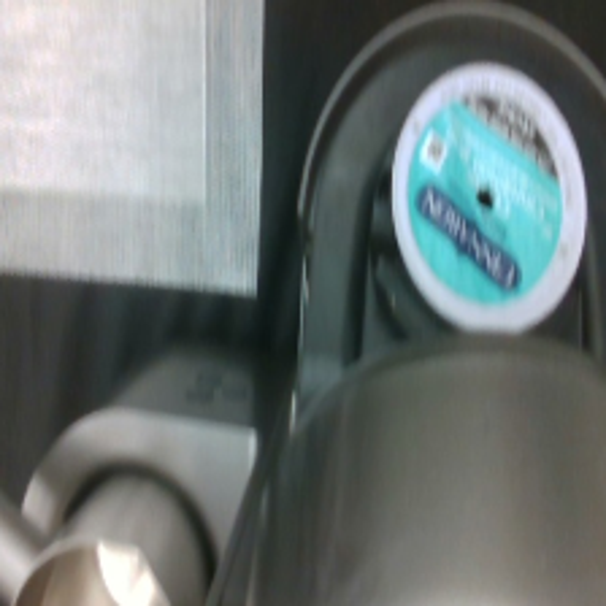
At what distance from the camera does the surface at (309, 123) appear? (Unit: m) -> About 0.465 meters
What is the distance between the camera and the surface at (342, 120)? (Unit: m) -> About 0.207 meters
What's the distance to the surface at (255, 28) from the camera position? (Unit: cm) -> About 46.1 centimeters
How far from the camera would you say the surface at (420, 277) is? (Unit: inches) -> About 6.9 inches
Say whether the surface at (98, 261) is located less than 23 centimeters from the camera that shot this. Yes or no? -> No
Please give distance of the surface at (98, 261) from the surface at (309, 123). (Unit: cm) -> About 17.3 centimeters
